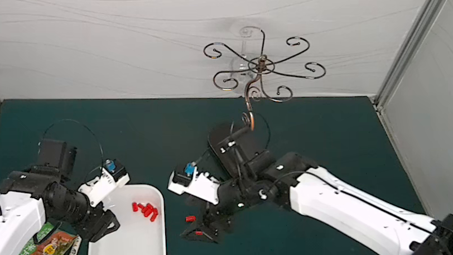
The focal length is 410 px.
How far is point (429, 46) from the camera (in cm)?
107.2
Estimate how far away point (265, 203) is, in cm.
63.3
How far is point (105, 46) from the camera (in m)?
1.113
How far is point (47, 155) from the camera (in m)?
0.681
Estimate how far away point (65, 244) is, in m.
0.911
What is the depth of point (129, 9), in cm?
103.3
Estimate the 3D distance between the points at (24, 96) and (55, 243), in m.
0.544
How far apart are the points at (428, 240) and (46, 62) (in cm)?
100.8
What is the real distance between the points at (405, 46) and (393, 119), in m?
0.239
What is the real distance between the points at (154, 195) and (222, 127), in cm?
32.6
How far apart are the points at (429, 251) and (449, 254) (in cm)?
7.4
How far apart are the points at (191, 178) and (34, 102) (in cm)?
75.1
